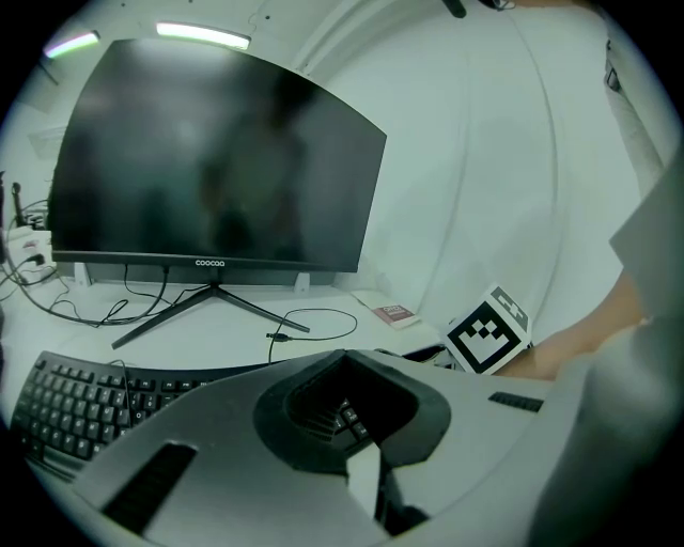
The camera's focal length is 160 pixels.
the spot at pixel column 418, row 334 or the spot at pixel column 304, row 385 in front: the spot at pixel column 304, row 385
the spot at pixel column 286, row 288 depth (from camera): 433mm
the spot at pixel column 356, row 207 or the spot at pixel column 403, row 379 farther away: the spot at pixel column 356, row 207
the spot at pixel column 341, row 214 camera range: 317mm
